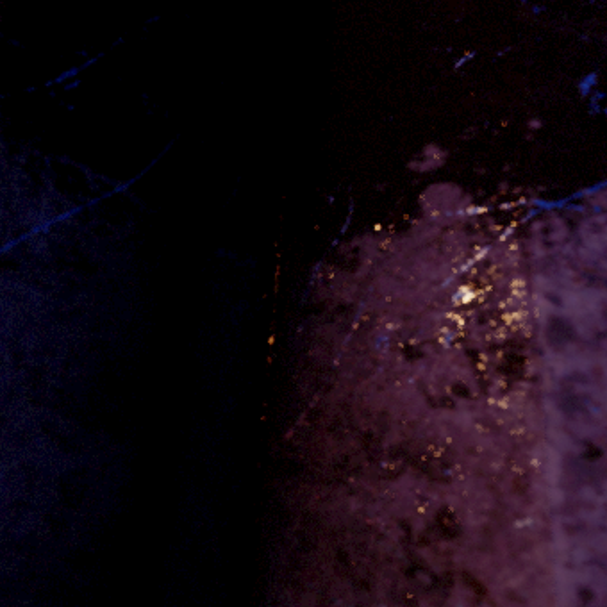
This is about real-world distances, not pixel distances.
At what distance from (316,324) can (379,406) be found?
87mm

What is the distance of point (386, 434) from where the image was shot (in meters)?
0.43

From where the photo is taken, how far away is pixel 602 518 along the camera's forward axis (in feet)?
1.20

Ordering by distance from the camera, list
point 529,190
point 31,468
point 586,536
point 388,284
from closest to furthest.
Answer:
point 586,536 < point 31,468 < point 529,190 < point 388,284

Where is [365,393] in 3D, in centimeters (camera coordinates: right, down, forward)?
(4, 6, 44)

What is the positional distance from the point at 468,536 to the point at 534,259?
0.18 metres

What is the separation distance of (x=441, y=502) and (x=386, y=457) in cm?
5

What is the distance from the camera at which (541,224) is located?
0.41 m

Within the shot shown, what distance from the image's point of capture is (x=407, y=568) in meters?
0.39

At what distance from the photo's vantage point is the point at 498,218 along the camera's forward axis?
424mm

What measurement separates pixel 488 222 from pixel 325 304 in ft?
0.45

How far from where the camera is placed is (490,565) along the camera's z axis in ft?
1.21

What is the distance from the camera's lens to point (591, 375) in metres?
0.39

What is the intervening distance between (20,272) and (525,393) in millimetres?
351

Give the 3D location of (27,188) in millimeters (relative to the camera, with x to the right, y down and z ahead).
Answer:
(-213, -89, 406)

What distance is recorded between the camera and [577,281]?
40cm

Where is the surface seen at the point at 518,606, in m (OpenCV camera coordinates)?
(0.11, 0.17, 0.36)

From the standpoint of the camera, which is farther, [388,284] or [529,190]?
[388,284]

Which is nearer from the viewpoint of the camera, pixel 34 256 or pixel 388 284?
pixel 34 256

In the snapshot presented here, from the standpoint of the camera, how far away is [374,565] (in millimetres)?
407

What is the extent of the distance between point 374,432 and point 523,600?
0.13 metres

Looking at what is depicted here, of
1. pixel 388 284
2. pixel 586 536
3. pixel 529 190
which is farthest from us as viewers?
pixel 388 284
